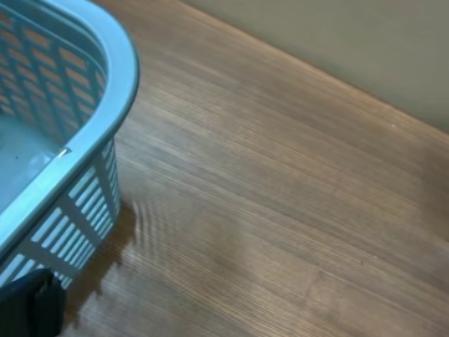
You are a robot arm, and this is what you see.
Prompt: If I wanted my jaws lined up with the blue basket at <102, 61>, how far would I slide sideways?
Response: Left by 10.9 cm.

Prompt: What's the approach distance from the fingertips to the blue basket at <102, 61>?
Response: 20.0 cm.

